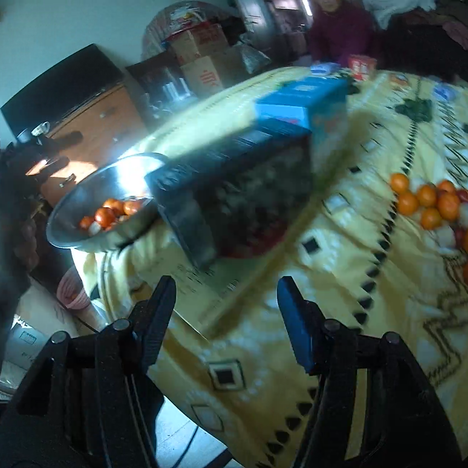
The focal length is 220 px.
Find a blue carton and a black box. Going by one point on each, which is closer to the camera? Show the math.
Blue carton: pixel (302, 101), depth ≈ 23.2 cm
Black box: pixel (237, 187), depth ≈ 20.8 cm
Depths: 20.8 < 23.2
Answer: black box
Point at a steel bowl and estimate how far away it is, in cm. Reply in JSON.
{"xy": [90, 191], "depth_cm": 45.6}
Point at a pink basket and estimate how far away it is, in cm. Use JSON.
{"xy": [73, 293], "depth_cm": 104.7}
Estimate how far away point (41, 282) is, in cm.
101.4
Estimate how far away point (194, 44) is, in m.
1.231
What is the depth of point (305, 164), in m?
0.247
